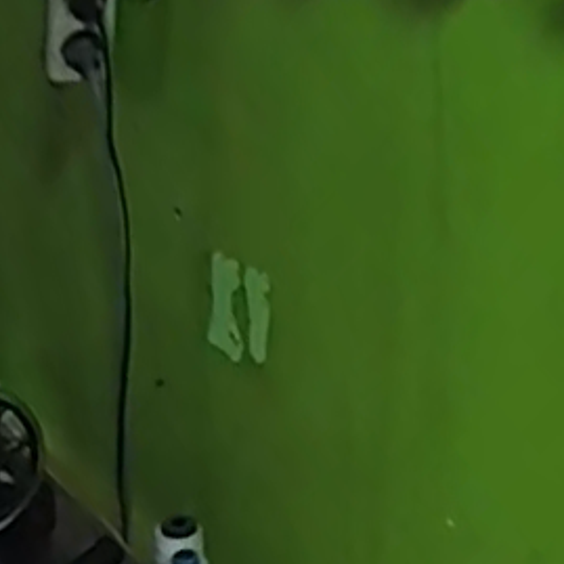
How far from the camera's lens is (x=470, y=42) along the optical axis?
700 mm

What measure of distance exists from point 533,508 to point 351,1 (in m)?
0.333

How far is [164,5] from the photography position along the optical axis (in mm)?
939

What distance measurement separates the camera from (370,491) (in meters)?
0.906

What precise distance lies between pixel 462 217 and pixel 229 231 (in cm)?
27.3

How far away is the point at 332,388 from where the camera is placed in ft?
3.050

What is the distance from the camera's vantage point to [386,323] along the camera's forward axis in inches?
33.20

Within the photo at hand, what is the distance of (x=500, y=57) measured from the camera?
2.279 feet

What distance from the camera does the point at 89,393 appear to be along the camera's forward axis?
4.013 ft

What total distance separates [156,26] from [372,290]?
0.285 metres

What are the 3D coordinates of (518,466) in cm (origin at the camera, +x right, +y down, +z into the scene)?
(14.8, 11.5, 76.6)

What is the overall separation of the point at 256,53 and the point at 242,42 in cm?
1.7

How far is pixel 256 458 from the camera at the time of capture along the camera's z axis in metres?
1.031

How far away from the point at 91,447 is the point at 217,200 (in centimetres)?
34.5

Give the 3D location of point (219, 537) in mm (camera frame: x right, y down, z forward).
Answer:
(-55, 224, 1071)

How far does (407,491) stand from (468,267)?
0.610 feet

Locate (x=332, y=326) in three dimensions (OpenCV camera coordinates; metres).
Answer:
(0.037, 0.033, 0.909)

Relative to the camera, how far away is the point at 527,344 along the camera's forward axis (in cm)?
73.8
